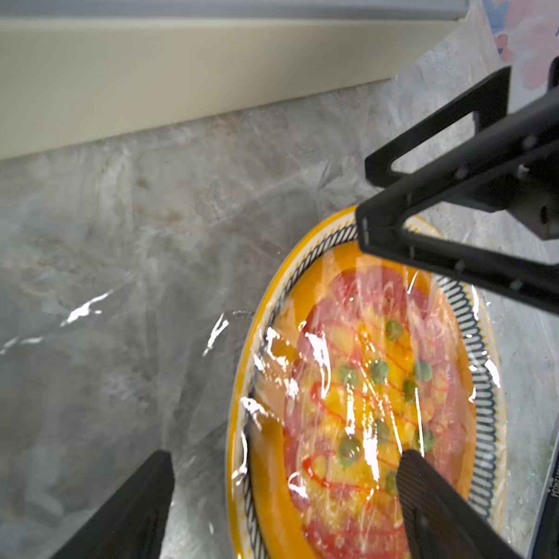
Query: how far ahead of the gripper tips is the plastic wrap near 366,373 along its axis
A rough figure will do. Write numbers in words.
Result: six centimetres
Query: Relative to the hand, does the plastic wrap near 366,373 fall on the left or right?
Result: right
